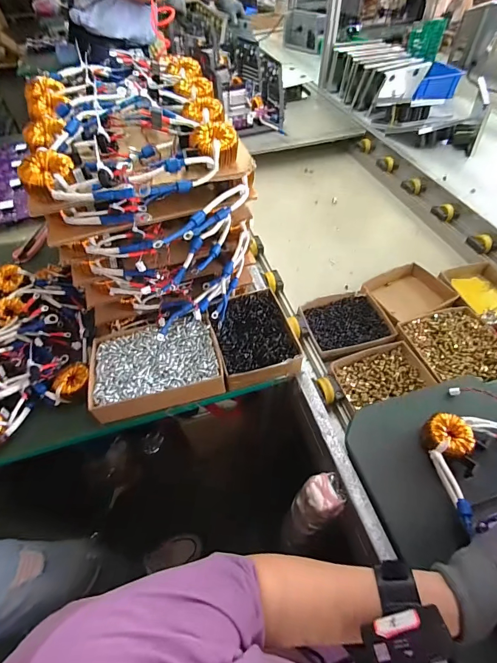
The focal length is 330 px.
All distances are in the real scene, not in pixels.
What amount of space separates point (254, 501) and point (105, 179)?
1.035m

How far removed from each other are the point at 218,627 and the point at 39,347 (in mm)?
547

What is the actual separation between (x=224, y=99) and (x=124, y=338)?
94.7 cm

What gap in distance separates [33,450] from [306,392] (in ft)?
1.432

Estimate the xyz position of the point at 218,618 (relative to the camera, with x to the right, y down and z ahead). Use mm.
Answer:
(-23, 223, 259)

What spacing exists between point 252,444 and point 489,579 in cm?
86.5

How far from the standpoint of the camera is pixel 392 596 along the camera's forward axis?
0.311 metres

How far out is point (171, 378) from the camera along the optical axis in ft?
1.792

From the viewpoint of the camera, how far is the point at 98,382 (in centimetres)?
54.4

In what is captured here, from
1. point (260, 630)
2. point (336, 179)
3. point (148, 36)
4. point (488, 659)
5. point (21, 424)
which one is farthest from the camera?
point (148, 36)

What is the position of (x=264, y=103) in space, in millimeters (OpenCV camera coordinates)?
(57, -811, 1182)

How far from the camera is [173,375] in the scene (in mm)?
550

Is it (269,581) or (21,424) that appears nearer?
(269,581)

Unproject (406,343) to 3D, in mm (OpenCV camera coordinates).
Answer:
(303, 23, 636)

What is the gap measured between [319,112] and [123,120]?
1.145 meters

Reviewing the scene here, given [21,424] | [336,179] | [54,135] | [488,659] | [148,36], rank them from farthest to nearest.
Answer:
[148,36], [336,179], [21,424], [54,135], [488,659]

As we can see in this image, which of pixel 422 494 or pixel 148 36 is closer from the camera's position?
pixel 422 494

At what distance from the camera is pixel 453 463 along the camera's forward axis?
462 millimetres

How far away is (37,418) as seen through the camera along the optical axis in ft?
1.770

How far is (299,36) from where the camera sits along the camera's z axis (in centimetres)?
183.5

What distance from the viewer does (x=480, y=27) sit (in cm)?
142.9

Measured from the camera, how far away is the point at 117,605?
199 mm

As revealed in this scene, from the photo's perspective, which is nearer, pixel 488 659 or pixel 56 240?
pixel 488 659
